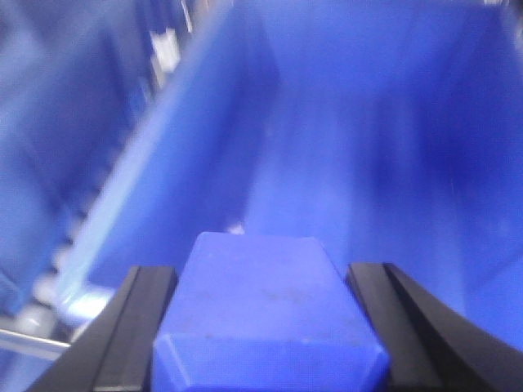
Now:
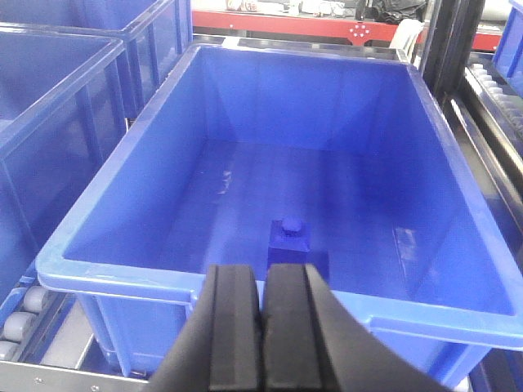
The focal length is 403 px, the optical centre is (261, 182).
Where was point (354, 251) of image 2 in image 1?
[408, 236]
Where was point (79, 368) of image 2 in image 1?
hidden
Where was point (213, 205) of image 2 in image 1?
[253, 168]
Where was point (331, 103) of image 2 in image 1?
[398, 45]
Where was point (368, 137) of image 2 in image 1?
[436, 87]
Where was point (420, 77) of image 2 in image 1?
[519, 25]
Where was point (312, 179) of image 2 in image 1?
[365, 138]
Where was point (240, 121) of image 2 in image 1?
[286, 61]
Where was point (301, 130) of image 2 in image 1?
[358, 75]
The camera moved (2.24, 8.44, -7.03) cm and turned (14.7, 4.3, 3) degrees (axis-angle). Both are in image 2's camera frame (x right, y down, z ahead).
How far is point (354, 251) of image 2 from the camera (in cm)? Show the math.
Same point in image 1: (408, 236)
Lens distortion: small
Corrected for the turn = (408, 236) rotated by (-14.7, -4.3, -3) degrees = (389, 337)
Shift in y = 337 − 251 = 86 px
Pixels from centre = 337 − 182 = 155 px
Depth = (focal length × move down − pixels from centre × move ahead) / shift = (403 × 8.44 − 155 × (-7.03)) / 86 = (3401.32 − (-1089.65)) / 86 = 4490.97 / 86 = 52.2 cm
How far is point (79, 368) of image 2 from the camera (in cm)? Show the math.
Same point in image 1: hidden, so can't triangulate
Depth by eye ≈ 38.2 cm
